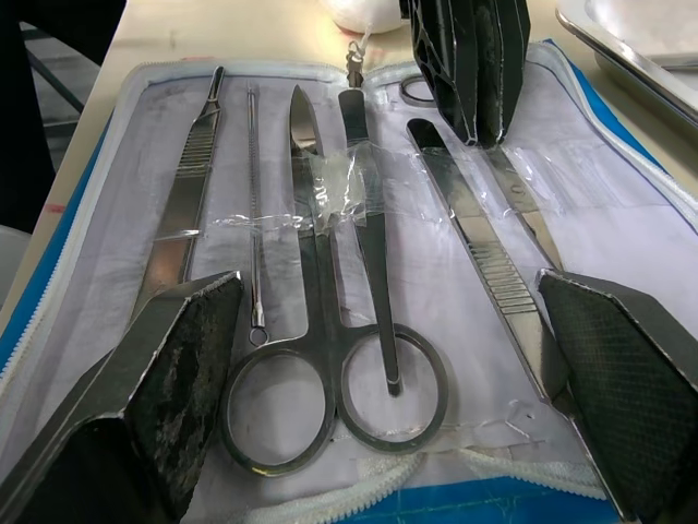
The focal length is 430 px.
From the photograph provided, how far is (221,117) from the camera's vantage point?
5.66 inches

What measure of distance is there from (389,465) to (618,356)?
4.4cm

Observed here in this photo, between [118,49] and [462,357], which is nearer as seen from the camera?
[462,357]

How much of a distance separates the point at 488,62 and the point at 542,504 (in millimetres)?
118

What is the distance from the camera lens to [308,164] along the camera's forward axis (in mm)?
125

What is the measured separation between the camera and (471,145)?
0.133 meters

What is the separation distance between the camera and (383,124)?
5.57 inches

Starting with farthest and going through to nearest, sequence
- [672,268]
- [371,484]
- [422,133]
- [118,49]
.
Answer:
[118,49] > [422,133] > [672,268] > [371,484]

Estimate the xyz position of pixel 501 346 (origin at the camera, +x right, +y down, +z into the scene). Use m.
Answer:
(0.031, 0.018, 0.089)

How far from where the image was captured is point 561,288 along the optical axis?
96mm

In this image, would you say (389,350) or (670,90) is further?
(670,90)

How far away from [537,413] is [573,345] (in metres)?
0.019

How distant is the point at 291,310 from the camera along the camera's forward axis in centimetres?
9.8

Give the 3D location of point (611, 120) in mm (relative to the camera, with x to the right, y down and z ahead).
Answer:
(85, -44, 140)

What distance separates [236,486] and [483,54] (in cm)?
13.2

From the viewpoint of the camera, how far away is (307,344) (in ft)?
0.298

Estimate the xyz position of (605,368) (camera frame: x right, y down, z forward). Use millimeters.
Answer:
(47, 20, 78)

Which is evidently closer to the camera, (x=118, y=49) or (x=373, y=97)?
(x=373, y=97)

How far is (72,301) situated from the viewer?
94 mm

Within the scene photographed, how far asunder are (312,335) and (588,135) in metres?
0.107

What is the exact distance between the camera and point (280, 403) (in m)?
0.085

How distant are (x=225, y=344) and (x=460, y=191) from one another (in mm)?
73

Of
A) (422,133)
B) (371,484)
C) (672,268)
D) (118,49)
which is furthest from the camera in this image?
(118,49)
